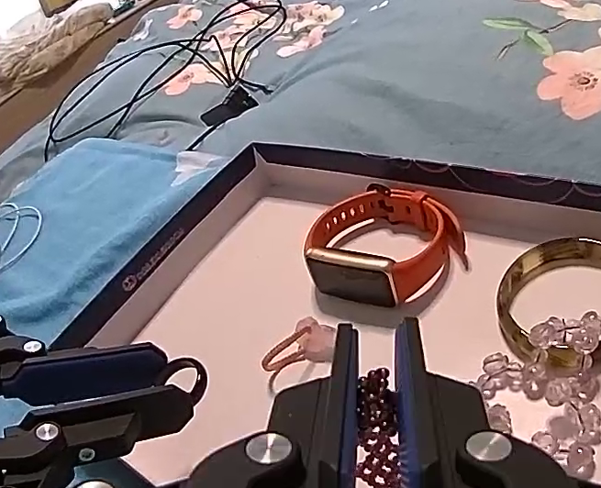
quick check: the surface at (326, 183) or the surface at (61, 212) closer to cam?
The surface at (326, 183) is closest.
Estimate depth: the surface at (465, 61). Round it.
Depth: 47 cm.
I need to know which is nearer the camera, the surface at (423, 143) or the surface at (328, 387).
Looks like the surface at (328, 387).
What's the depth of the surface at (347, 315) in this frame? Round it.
Close to 25 cm.
